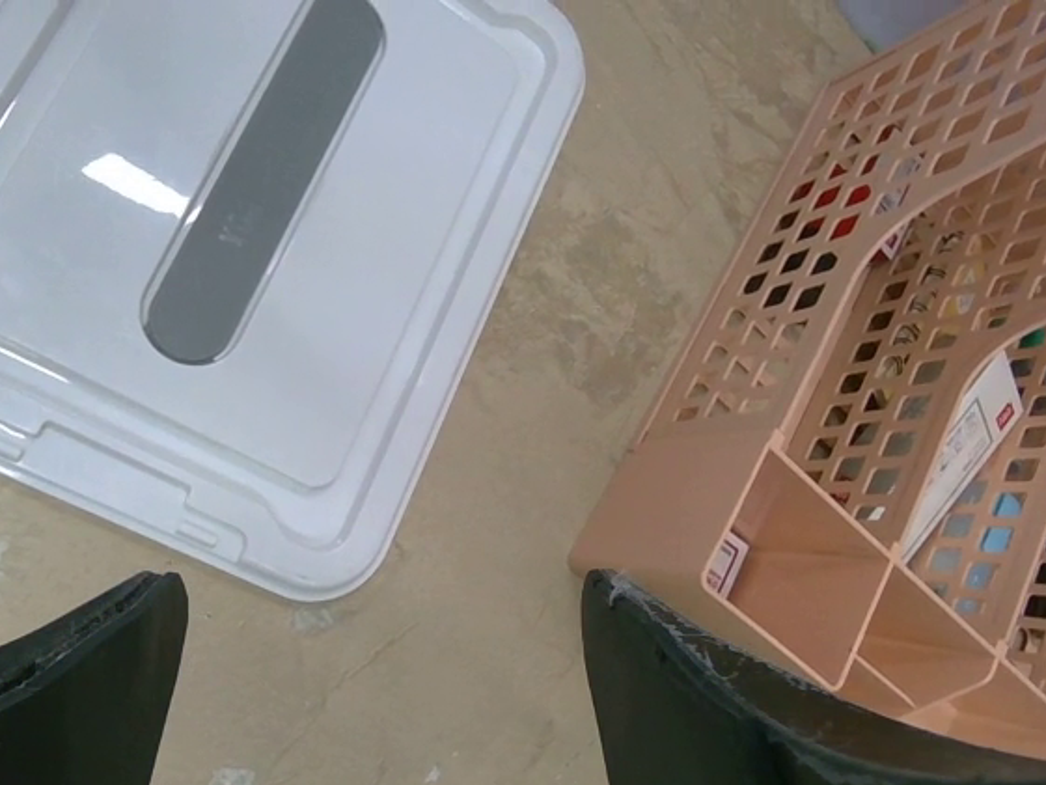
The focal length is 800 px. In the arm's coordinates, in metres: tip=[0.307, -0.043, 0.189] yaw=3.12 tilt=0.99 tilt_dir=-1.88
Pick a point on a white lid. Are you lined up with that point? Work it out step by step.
White lid: at (155, 288)
Spot straight below the gripper: (221, 562)
Offset right in the picture: about -0.027 m
Offset up in the picture: about 0.098 m
Picture right, in the arm's axes = (cos(yaw), sin(yaw)) = (cos(3.12), sin(3.12)) = (-1.000, 0.022)
Picture up, in the arm's axes = (-sin(yaw), cos(yaw)) = (-0.022, -1.000)
Move = offset right * picture right + offset up * picture up = -0.027 * (-1.000, 0.022) + 0.098 * (-0.022, -1.000) = (0.025, -0.099) m
New position = tip + move = (0.307, -0.043) + (0.025, -0.099) = (0.332, -0.142) m
Length of the move = sqrt(0.025^2 + (-0.099)^2) = 0.102 m
Lined up (within 0.02 m)? 0.102 >= 0.02, so no
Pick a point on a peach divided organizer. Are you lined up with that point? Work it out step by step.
Peach divided organizer: at (972, 234)
Spot straight below the gripper: (221, 562)
Offset right in the picture: about 0.362 m
Offset up in the picture: about 0.163 m
Picture right, in the arm's axes = (cos(yaw), sin(yaw)) = (cos(3.12), sin(3.12)) = (-1.000, 0.022)
Picture up, in the arm's axes = (-sin(yaw), cos(yaw)) = (-0.022, -1.000)
Move = offset right * picture right + offset up * picture up = 0.362 * (-1.000, 0.022) + 0.163 * (-0.022, -1.000) = (-0.366, -0.155) m
New position = tip + move = (0.307, -0.043) + (-0.366, -0.155) = (-0.059, -0.198) m
Length of the move = sqrt((-0.366)^2 + (-0.155)^2) = 0.397 m
Lined up (within 0.02 m)? 0.397 >= 0.02, so no
